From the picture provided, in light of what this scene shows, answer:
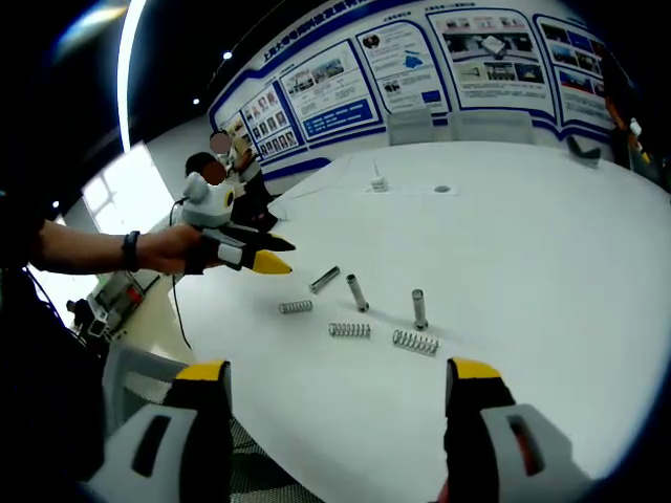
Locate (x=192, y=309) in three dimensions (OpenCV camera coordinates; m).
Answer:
(-0.359, 0.123, 0.443)

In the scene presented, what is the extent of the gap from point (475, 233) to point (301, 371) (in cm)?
33.9

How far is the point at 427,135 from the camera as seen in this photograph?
1586 millimetres

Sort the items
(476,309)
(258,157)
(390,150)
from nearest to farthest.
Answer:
(476,309) → (390,150) → (258,157)

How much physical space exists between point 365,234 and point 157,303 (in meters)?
3.511

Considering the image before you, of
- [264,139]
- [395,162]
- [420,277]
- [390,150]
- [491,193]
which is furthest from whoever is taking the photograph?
[264,139]

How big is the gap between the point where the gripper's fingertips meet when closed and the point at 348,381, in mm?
111

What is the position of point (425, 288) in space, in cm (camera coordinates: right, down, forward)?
(11.4, 3.9, 27.6)

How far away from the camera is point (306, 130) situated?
2.553 meters

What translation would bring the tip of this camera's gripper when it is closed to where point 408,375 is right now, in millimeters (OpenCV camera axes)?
(66, 57, 69)

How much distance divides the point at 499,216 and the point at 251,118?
149.70 inches

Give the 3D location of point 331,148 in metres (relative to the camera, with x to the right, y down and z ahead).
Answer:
(-0.097, -1.424, 2.569)

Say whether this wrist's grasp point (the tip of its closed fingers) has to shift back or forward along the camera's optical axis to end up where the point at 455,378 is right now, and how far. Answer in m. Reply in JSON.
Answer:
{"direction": "back", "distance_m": 0.046}

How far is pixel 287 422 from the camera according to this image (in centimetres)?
18.8

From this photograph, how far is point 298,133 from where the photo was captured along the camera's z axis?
2665mm

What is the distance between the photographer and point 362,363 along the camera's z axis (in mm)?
225

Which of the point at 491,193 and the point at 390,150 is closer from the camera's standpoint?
the point at 491,193

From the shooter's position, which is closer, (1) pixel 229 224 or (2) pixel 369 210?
(1) pixel 229 224

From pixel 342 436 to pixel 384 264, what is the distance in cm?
25.3

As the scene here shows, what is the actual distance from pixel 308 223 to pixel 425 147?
2.275ft

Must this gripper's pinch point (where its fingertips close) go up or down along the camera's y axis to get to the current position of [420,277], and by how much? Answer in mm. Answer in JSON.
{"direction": "up", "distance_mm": 37}

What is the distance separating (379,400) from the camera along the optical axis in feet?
0.601

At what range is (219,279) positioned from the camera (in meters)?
0.512

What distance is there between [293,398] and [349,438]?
83mm

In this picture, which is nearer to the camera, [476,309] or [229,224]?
[476,309]

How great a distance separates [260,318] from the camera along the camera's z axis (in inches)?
13.45

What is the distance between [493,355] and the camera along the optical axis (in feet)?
0.556
